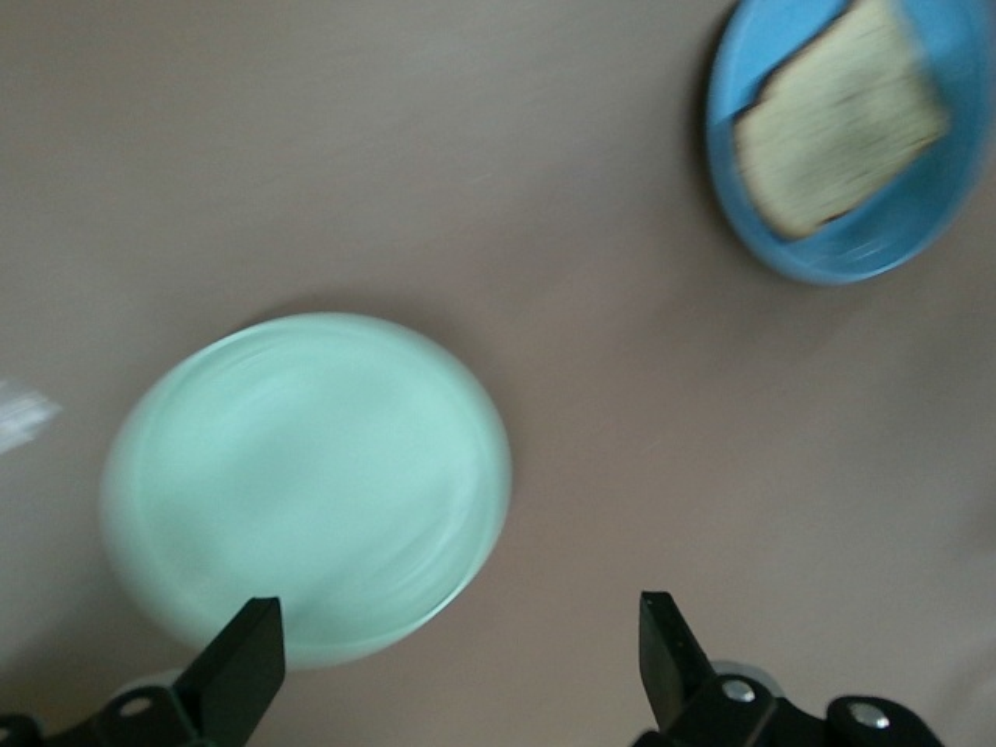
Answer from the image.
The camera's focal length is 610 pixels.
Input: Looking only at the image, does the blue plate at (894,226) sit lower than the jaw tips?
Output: No.
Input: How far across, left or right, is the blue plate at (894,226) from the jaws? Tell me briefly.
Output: 26.2 cm to the right, more or less.
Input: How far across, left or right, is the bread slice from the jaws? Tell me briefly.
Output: 21.6 cm to the right, more or less.
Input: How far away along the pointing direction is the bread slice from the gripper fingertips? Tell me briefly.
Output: The bread slice is 21.0 cm ahead.
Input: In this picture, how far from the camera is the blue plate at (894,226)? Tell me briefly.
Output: Somewhere near 38.5 cm.
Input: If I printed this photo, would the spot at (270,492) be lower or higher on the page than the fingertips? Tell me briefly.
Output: In the photo, the spot at (270,492) appears higher than the fingertips.
